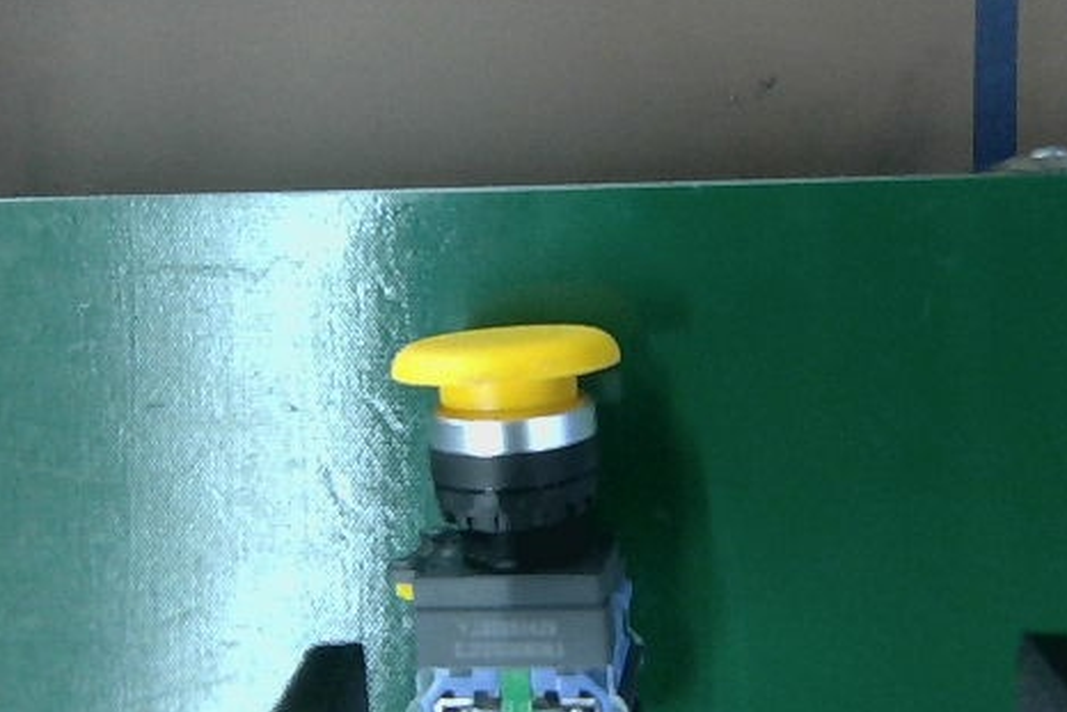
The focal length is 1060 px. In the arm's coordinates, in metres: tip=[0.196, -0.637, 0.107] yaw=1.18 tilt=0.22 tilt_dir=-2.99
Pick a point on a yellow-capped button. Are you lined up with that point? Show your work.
Yellow-capped button: at (518, 369)
Where the gripper would land: (696, 603)
Offset right in the picture ≈ -0.027 m
Offset up in the picture ≈ 0.044 m
Picture right, in the arm's axes = (cos(yaw), sin(yaw)) = (cos(1.18), sin(1.18)) = (0.381, 0.925)
Picture up, in the arm's axes = (-sin(yaw), cos(yaw)) = (-0.925, 0.381)
Move = offset right · picture right + offset up · picture up = -0.027 · (0.381, 0.925) + 0.044 · (-0.925, 0.381) = (-0.051, -0.008) m
Goal = tip + move = (0.196, -0.637) + (-0.051, -0.008) = (0.145, -0.645) m
Length of the move = √((-0.051)² + (-0.008)²) = 0.052 m
Lined up (within 0.02 m)? 0.052 ≥ 0.02, so no
